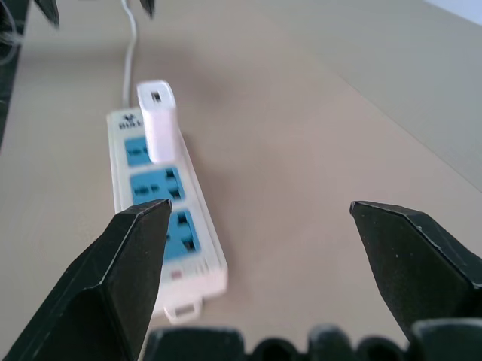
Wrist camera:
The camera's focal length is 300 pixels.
Question: What's the actual width across the charger? Answer in cm. Number only.
Answer: 2.1

Question: I need to know which of the charger and the strip is farther from the camera.
Answer: charger

Question: How long is the charger, as best you can tell? Answer in cm. Number only.
Answer: 5.8

